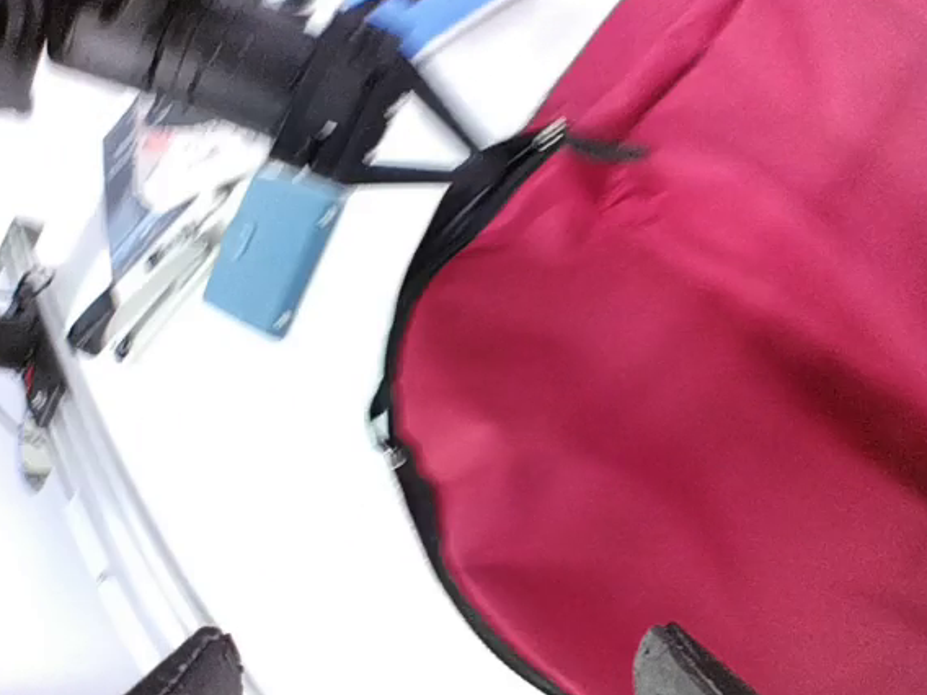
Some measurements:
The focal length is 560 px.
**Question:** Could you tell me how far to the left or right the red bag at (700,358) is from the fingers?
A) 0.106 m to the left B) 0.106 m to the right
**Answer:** B)

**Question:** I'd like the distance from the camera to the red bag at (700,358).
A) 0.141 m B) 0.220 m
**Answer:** B)

